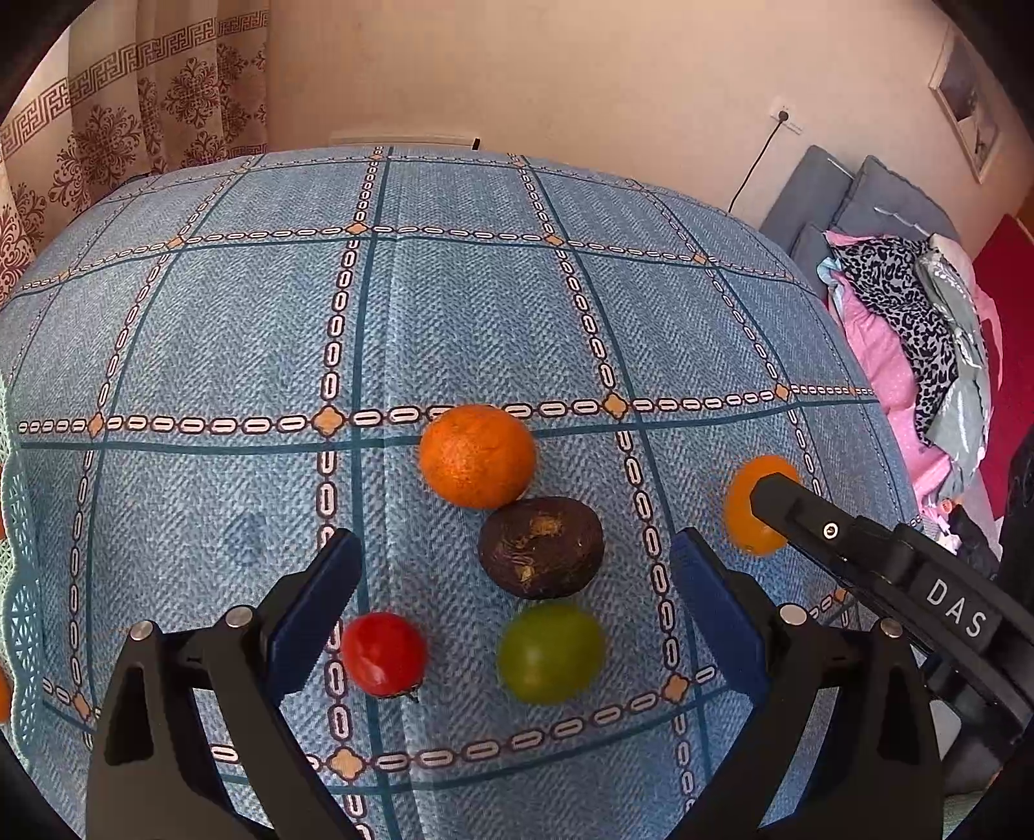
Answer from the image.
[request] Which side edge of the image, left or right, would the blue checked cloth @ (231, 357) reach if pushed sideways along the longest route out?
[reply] Right
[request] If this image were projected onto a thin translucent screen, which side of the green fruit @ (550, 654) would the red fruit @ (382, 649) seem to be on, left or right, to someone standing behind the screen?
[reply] Right
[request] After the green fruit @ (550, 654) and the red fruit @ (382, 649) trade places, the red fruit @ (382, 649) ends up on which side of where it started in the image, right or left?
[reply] Right
